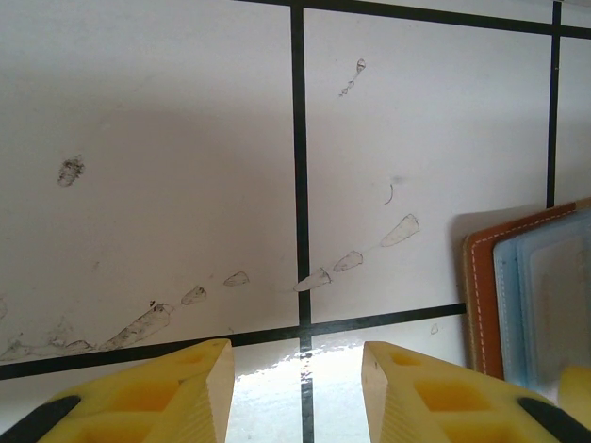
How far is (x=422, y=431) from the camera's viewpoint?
5.4 centimetres

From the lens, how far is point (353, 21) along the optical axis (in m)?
0.115

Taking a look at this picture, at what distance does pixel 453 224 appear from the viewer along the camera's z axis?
0.131 meters

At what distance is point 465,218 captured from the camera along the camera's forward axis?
0.132 m

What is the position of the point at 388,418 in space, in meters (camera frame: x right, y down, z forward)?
(0.018, 0.037, 0.070)

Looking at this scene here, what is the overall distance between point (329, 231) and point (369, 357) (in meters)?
0.043

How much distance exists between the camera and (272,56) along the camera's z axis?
0.108 meters

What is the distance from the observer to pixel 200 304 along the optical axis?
0.354 ft

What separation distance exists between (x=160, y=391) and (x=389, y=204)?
0.086 meters

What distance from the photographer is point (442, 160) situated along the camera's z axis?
0.128 metres

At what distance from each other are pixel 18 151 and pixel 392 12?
11.5cm

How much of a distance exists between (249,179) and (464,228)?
0.078m

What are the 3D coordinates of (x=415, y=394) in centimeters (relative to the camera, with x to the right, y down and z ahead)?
(2.1, 3.0, 6.5)

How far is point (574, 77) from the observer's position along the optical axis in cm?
14.1

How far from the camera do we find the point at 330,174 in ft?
0.382

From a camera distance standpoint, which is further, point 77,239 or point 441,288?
point 441,288

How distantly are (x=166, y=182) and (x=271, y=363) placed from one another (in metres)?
0.063

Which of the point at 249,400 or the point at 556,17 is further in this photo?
the point at 556,17

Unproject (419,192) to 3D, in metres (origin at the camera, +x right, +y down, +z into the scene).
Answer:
(0.042, -0.010, 0.126)
